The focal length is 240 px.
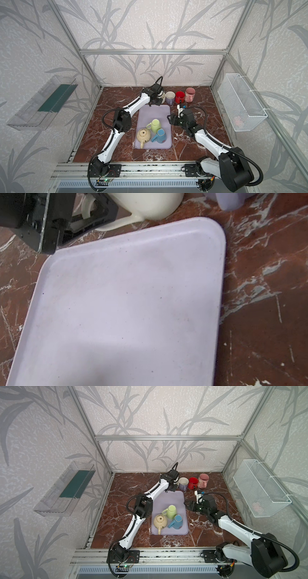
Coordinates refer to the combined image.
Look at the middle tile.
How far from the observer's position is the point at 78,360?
0.269 m

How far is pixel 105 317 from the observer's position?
0.275 metres

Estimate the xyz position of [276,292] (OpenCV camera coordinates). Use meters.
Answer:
(0.093, 0.004, 0.212)

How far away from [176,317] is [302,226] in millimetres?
120

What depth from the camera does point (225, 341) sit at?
212 millimetres

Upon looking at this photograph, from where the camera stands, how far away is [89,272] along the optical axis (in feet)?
1.043

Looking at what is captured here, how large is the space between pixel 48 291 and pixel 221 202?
0.260 metres

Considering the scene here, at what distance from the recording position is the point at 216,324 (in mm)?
205

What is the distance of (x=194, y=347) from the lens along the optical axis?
0.711 feet

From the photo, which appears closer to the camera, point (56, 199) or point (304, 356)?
point (56, 199)

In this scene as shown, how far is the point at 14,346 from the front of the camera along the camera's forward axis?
341 millimetres

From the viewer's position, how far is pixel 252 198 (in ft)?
0.842

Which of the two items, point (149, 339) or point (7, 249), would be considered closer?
point (149, 339)

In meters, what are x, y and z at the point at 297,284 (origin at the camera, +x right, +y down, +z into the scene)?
(0.105, -0.001, 0.209)

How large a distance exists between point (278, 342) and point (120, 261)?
0.599 feet

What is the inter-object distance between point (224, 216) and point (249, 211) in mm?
21

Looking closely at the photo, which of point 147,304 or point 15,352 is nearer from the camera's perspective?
point 147,304
